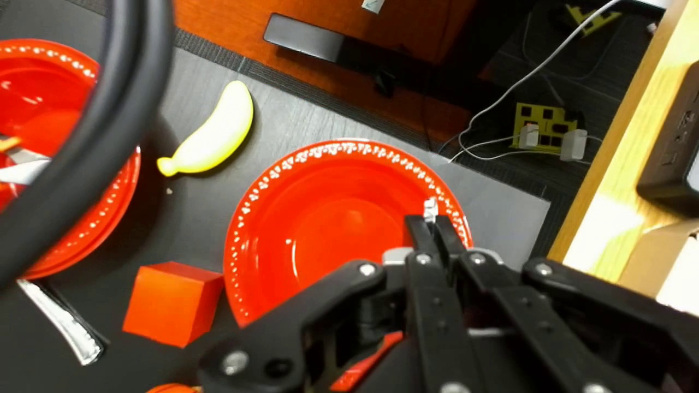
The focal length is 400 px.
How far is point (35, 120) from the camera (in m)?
0.34
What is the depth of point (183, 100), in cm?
34.5
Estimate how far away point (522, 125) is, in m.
1.10
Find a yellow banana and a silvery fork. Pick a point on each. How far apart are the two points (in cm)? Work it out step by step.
Yellow banana: pixel (218, 134), depth ≈ 31.9 cm
Silvery fork: pixel (68, 328), depth ≈ 32.7 cm
Offset in the image plane ≈ 20.1 cm
Depth offset = 32.7 - 31.9 = 0.8 cm
Straight-line distance = √(offset in the image plane² + depth offset²) = √(20.1² + 0.8²) = 20.1 cm
